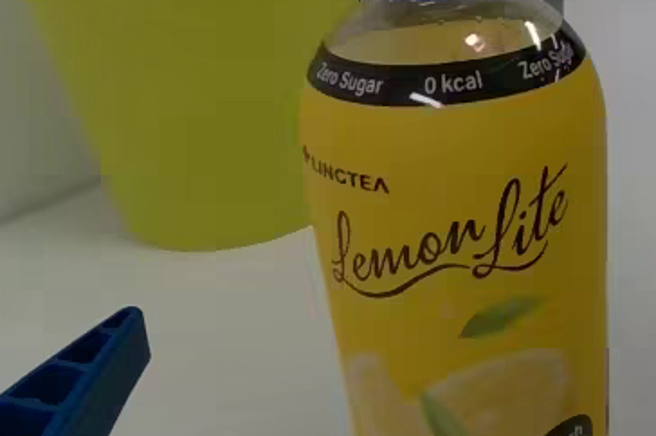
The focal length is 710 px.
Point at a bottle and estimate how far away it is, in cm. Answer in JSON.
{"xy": [455, 263], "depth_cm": 12.6}
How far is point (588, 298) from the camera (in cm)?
14.0
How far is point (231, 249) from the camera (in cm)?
39.3
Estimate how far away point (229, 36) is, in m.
0.344
